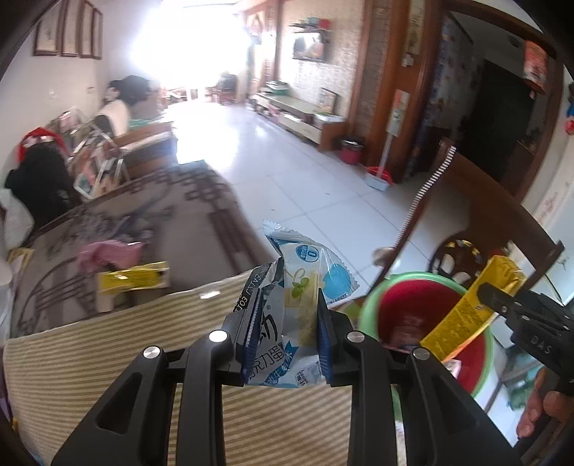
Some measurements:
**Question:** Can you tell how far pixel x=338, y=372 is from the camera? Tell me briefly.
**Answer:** 6cm, roughly.

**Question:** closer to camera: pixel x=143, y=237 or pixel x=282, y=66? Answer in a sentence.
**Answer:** Pixel x=143, y=237 sits closer.

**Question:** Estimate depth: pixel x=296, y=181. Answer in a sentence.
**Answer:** I'd say 190cm.

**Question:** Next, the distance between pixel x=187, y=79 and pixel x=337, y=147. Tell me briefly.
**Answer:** Straight line: 392cm.

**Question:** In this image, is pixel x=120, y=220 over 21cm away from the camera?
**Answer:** Yes.

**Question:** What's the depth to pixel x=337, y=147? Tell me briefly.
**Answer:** 240cm from the camera.

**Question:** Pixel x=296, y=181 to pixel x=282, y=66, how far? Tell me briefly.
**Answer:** Estimated: 253cm.

